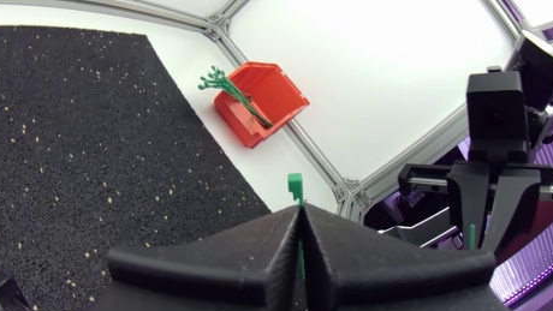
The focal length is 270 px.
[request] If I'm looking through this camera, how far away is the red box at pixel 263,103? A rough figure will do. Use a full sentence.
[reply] The estimated depth of the red box at pixel 263,103 from the camera is 72 cm.
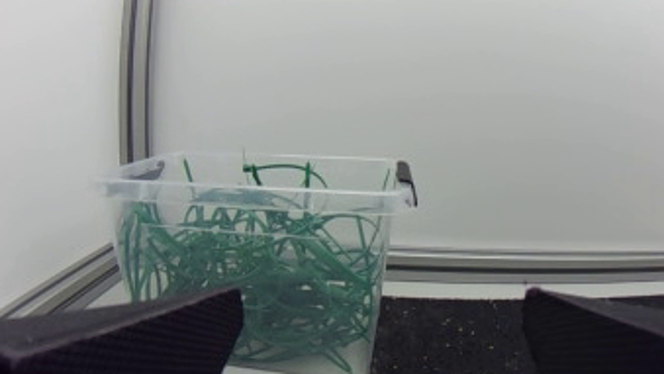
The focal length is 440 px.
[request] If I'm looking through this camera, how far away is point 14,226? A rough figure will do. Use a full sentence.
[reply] The estimated depth of point 14,226 from the camera is 40 cm.
